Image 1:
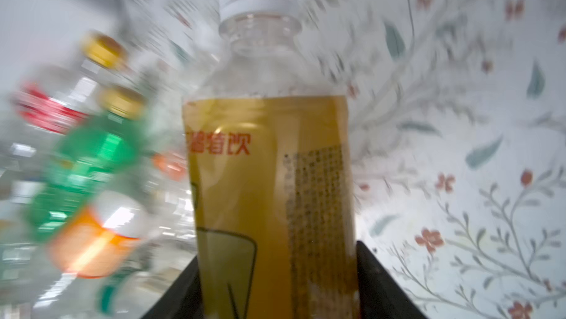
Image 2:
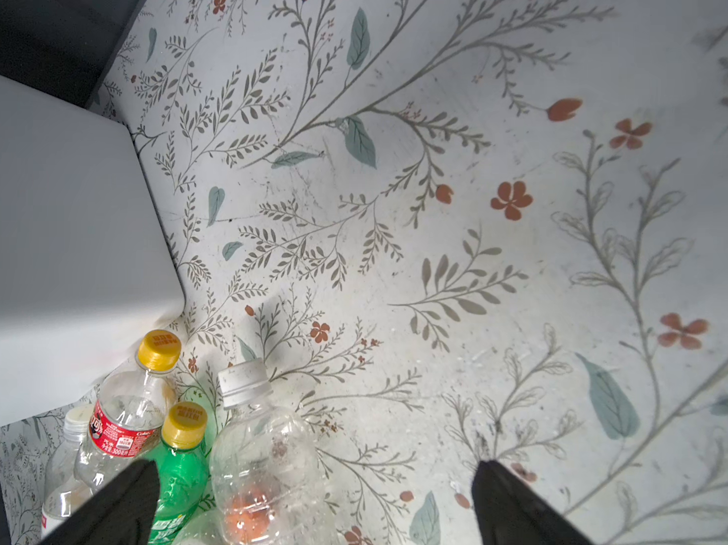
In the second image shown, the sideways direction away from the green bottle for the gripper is right.
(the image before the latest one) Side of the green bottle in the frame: left.
